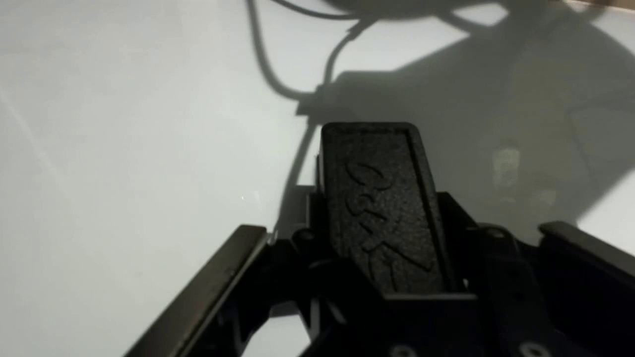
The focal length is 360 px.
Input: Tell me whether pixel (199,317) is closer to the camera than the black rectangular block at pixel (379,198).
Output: Yes.
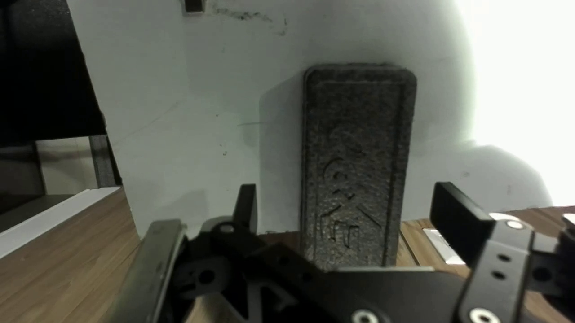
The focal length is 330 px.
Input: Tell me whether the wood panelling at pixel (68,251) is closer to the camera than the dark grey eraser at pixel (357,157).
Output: No.
